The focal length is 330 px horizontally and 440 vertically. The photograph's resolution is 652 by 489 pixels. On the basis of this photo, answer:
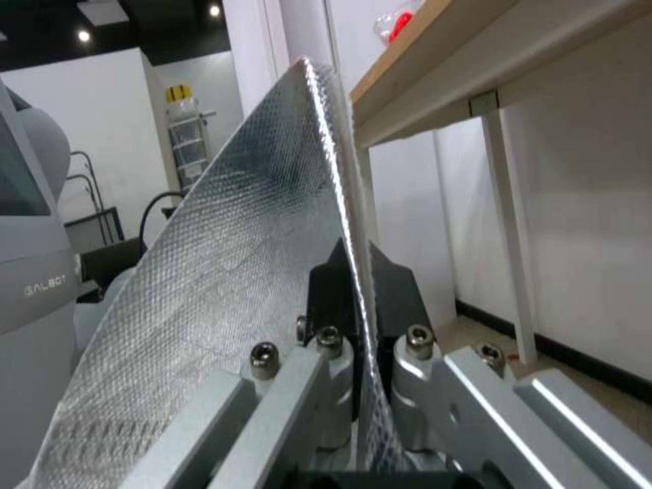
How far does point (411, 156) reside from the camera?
4.818 ft

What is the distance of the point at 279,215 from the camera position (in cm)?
17.4

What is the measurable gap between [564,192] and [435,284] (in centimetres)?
66.7

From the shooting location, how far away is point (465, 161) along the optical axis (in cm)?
134.5

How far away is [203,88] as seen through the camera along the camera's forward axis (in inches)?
222.01

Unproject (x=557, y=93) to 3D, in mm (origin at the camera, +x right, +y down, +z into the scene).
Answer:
(641, -322, 917)

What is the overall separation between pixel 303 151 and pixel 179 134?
4454 millimetres

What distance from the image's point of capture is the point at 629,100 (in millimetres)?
761

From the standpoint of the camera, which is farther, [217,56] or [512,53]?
[217,56]

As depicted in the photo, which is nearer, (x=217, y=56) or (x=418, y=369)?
(x=418, y=369)

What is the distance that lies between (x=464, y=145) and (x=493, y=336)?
1.926 feet

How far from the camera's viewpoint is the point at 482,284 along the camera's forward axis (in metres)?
1.400

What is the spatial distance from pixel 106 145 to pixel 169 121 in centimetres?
88.5

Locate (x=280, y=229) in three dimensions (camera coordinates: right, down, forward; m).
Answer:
(-0.026, -0.006, 0.177)

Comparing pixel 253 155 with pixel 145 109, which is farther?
pixel 145 109

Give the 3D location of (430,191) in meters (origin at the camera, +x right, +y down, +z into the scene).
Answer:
(0.463, -0.185, 1.503)

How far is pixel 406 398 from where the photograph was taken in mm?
93

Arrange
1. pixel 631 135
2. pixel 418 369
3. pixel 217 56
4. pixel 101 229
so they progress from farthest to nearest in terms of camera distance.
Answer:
pixel 217 56 > pixel 101 229 > pixel 631 135 > pixel 418 369

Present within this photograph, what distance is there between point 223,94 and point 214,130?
0.516m

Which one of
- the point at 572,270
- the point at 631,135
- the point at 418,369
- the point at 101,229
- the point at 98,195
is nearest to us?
the point at 418,369

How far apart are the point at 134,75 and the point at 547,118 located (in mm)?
3665

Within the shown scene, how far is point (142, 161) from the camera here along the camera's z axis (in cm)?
336.9

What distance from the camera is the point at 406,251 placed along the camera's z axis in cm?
149.7
